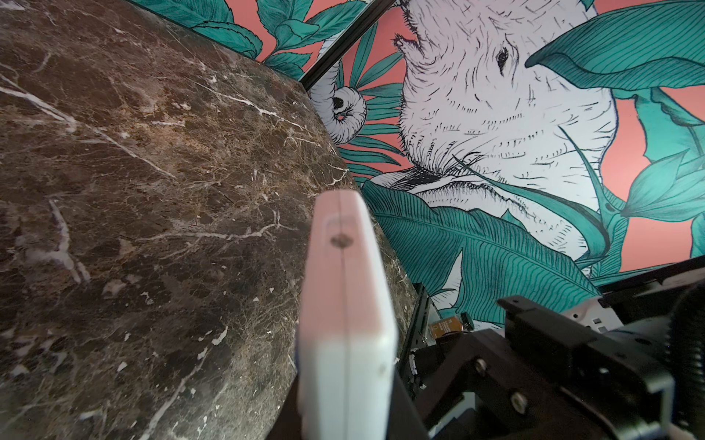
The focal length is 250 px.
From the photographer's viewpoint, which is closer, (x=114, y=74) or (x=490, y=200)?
(x=114, y=74)

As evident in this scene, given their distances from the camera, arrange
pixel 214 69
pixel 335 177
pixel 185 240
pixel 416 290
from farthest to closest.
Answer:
pixel 416 290, pixel 335 177, pixel 214 69, pixel 185 240

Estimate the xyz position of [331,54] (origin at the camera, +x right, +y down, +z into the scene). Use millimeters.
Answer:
(-42, -461, 772)

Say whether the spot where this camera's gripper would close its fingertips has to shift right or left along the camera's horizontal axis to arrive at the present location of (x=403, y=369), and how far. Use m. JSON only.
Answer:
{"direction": "right", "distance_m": 0.020}

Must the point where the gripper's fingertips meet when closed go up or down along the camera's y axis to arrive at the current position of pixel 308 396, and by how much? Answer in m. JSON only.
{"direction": "up", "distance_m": 0.019}

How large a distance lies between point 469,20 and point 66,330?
0.88 meters

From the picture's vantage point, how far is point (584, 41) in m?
0.55

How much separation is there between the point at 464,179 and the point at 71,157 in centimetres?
75.4

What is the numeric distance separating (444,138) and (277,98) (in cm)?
46.2

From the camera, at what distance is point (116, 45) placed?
31.6 centimetres

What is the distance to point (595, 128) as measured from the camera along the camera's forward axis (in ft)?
1.85

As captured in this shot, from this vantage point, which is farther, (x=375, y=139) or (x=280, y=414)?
(x=375, y=139)

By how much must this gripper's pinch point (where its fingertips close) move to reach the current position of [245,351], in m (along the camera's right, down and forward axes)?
(-0.108, 0.092, 0.177)

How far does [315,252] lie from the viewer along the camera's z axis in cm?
5.7

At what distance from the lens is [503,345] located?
0.436 ft

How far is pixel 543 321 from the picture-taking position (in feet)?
0.40

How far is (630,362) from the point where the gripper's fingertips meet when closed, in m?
0.11

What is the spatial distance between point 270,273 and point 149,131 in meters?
0.22

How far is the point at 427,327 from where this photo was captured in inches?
26.04

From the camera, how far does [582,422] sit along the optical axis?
9.1 cm

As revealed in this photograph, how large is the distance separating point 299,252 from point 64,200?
0.883ft

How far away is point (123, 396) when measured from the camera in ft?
0.61

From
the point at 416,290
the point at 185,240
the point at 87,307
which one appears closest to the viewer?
the point at 87,307

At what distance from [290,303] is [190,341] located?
13.6 cm

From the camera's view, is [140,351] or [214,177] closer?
[140,351]

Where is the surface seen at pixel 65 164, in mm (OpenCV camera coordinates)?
(-250, -40, 221)

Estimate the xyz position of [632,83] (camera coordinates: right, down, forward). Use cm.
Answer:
(61.4, -25.6, 52.7)
